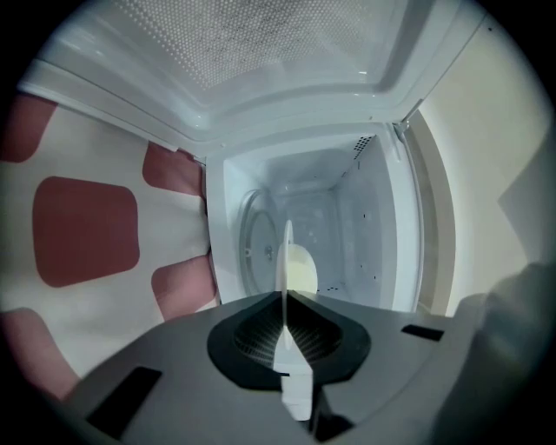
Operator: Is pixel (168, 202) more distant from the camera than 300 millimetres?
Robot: no
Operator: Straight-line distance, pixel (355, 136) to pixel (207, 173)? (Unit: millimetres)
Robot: Approximately 177 millimetres.
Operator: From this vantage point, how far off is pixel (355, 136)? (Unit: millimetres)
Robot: Around 114 millimetres.
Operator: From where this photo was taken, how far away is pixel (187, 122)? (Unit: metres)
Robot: Depth: 0.08 metres.
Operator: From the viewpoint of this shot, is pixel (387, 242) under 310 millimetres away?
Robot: yes
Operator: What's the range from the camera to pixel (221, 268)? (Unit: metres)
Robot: It's about 0.14 metres away.
